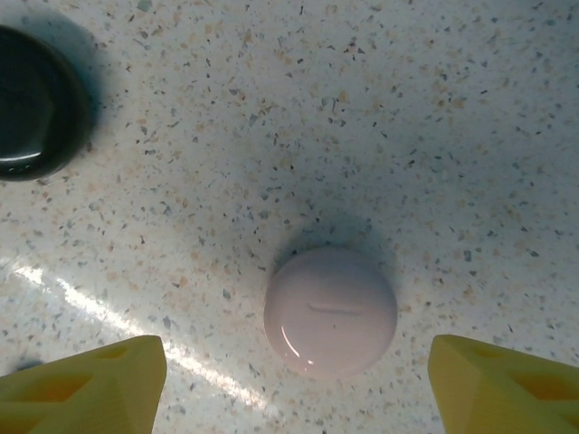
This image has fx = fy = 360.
How far do I shift left or right to line up with the pink case at <331, 312>, in millimeters?
=> Right 13 millimeters.
how far forward must the claw go to be level with the pink case at <331, 312>
(in millimeters)
=> 28 millimeters.
